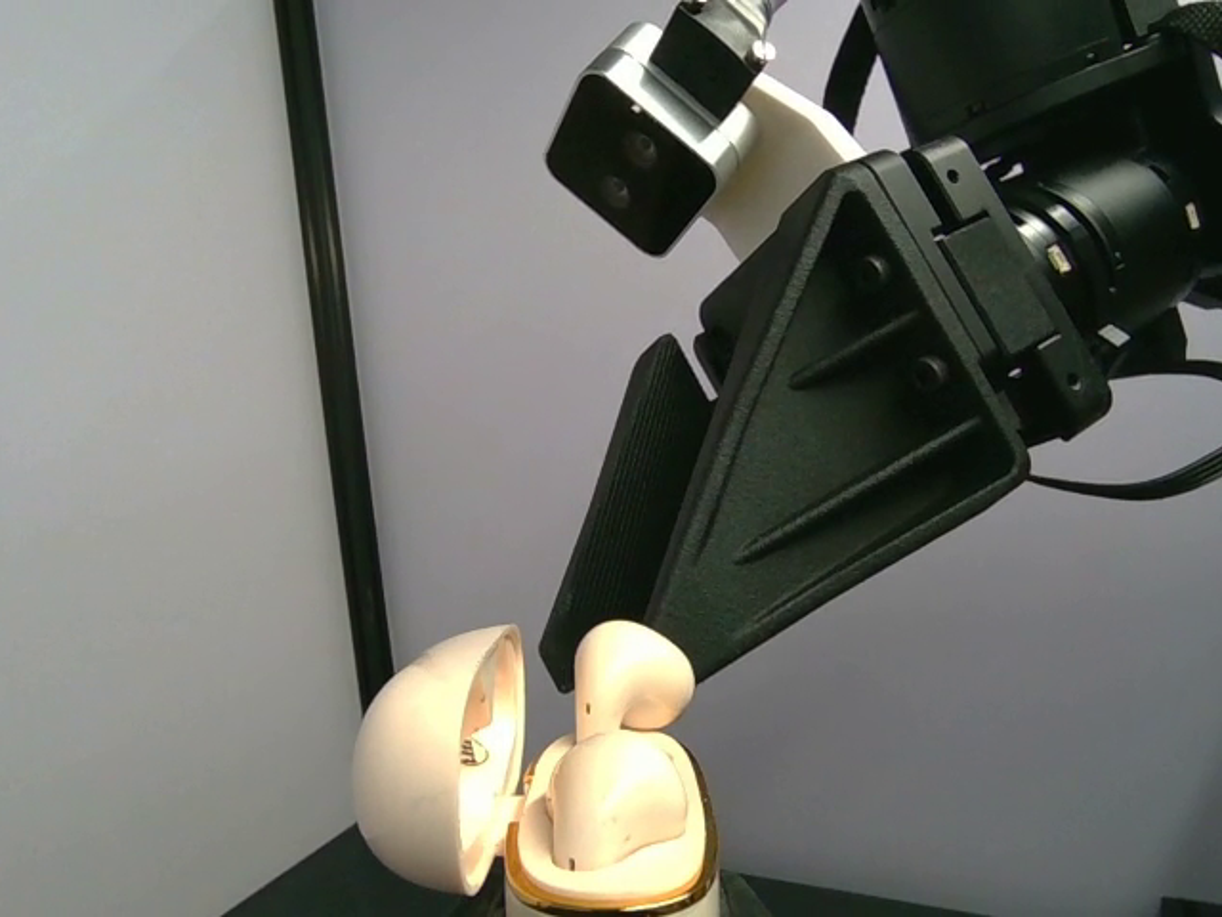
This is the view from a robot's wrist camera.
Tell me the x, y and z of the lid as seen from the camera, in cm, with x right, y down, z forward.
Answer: (-1.6, 2.4, 7.7)
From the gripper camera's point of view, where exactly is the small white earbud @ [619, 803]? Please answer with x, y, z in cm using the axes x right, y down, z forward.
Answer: (0.1, 3.2, 7.9)
